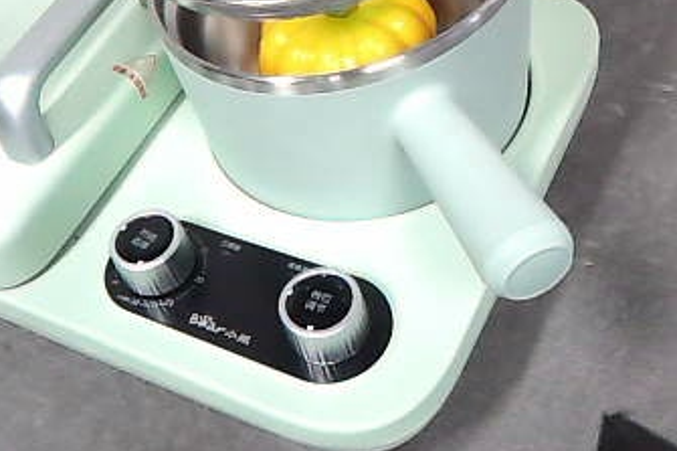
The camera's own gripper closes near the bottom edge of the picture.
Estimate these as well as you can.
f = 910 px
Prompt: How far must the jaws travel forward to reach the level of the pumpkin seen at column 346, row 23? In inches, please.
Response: Approximately 11.6 inches

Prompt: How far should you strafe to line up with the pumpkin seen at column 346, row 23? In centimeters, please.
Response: Right by 3.8 centimeters

